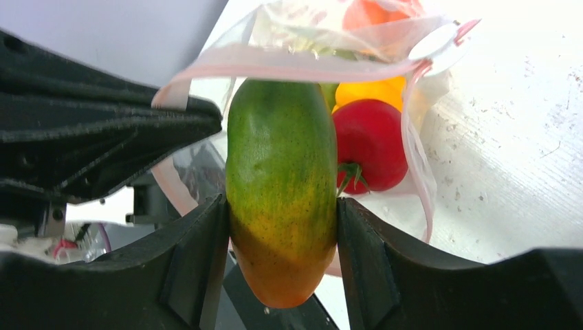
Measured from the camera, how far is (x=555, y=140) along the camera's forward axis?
0.258 m

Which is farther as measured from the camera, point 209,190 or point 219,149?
point 219,149

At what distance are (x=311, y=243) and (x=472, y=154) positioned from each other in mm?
245

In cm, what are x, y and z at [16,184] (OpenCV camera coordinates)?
(-11.4, 0.8, 12.3)

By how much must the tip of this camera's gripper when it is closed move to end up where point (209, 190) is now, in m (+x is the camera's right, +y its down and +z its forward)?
(-0.127, 0.023, 0.335)

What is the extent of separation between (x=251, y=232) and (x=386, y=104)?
0.515ft

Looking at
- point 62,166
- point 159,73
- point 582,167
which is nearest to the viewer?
point 62,166

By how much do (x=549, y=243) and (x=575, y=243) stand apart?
0.052ft

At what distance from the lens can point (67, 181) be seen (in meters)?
0.139

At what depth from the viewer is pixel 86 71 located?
0.125 meters

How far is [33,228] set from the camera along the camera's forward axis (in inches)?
5.46

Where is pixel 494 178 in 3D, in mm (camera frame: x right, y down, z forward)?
(196, 13, 282)

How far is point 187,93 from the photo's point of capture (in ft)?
0.450

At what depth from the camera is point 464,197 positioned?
29.6 centimetres

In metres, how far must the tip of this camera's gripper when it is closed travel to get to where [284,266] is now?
0.033

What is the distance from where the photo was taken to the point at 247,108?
0.419 ft

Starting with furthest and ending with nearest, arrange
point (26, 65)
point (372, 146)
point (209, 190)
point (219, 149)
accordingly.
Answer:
point (219, 149), point (209, 190), point (372, 146), point (26, 65)

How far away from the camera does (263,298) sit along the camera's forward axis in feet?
0.462

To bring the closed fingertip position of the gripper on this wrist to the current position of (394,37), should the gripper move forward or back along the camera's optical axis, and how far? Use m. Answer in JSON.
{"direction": "forward", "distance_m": 0.136}

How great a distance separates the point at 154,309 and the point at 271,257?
0.222ft

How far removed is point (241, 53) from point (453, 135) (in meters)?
0.264

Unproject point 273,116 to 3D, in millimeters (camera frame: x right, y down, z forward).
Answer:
(-6, -20, 125)

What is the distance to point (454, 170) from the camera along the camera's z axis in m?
0.304

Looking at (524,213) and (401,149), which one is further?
(524,213)

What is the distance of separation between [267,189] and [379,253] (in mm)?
55

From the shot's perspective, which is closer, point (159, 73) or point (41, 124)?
point (41, 124)

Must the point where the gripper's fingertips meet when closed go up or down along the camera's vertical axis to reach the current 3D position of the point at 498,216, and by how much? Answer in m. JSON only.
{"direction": "down", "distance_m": 0.031}
